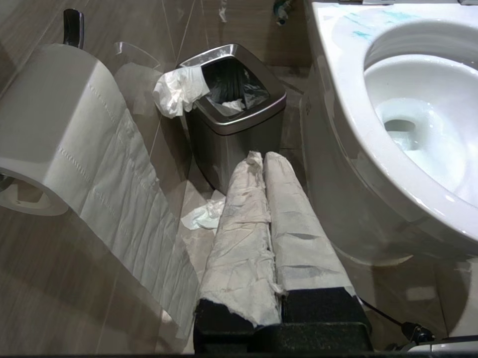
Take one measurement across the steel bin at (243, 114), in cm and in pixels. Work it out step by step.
Actual span: about 21.7 cm
Endpoints: (188, 126), (286, 106)
Span in the image = sqrt((286 - 188)^2 + (126 - 106)^2) = 100 px
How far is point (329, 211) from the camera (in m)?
0.789
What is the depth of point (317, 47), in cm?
56.3
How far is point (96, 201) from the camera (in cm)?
23.1
